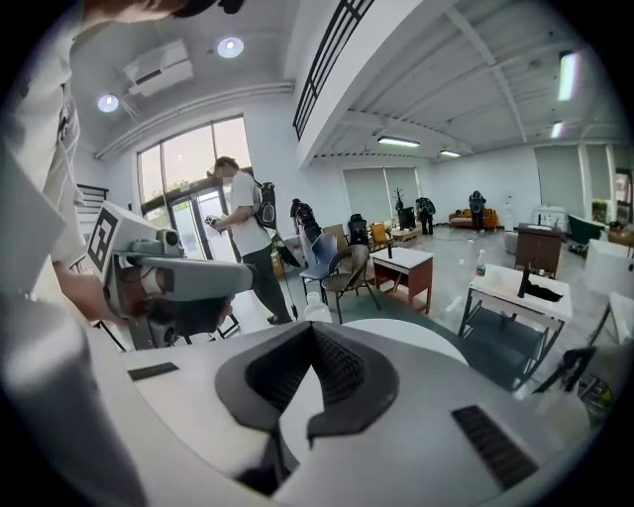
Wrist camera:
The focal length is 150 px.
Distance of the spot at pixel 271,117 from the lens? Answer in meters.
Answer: 3.26
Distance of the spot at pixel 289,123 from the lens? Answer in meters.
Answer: 3.42
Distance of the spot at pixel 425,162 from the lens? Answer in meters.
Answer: 4.38
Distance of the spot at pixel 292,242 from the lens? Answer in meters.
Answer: 3.53
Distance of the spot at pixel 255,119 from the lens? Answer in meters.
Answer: 3.17
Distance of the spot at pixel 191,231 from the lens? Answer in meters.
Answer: 3.49
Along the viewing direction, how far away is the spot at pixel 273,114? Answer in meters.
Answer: 3.25
